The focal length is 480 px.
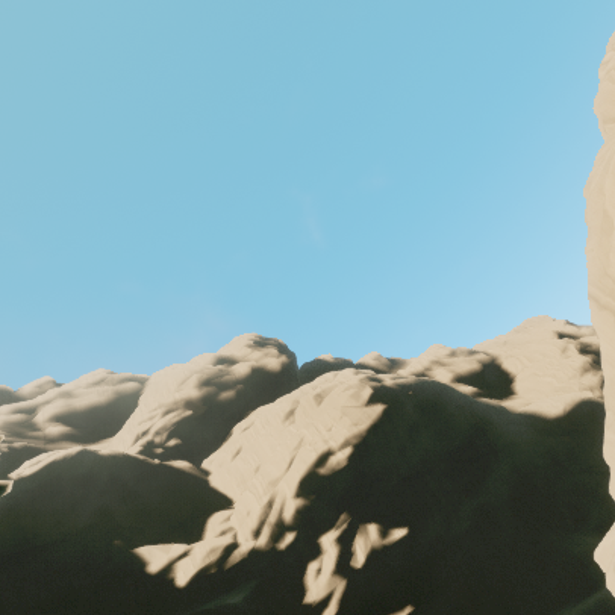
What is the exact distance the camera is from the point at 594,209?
89.7 feet

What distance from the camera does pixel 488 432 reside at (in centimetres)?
5773

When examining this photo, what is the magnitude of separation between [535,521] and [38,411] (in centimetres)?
7393

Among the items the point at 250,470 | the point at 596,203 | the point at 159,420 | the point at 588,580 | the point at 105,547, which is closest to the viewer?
the point at 596,203

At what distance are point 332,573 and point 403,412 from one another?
1978cm

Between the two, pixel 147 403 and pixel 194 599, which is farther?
pixel 147 403

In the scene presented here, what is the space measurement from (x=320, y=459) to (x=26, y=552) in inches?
1173

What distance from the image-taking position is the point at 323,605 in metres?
42.2

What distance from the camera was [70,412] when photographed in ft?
264

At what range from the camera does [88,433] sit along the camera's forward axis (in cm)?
7633

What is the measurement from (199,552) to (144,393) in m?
39.3

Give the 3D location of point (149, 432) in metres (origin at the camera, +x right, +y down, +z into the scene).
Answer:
(-20.56, 16.51, 66.12)

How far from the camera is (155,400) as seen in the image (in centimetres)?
7187

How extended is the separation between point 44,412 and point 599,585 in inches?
3023

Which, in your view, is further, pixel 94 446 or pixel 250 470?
pixel 94 446

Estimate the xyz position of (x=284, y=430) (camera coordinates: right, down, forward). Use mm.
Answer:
(-2572, 14778, 58514)

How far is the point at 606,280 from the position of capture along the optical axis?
87.6 feet

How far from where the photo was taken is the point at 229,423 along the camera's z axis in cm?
7081

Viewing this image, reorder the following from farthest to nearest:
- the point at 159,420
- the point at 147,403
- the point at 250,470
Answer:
the point at 147,403, the point at 159,420, the point at 250,470

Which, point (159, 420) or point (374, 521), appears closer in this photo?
point (374, 521)

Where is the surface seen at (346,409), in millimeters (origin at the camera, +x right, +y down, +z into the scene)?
(4575, 11627, 54921)

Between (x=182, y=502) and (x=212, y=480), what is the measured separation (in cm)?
383

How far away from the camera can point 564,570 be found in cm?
4421
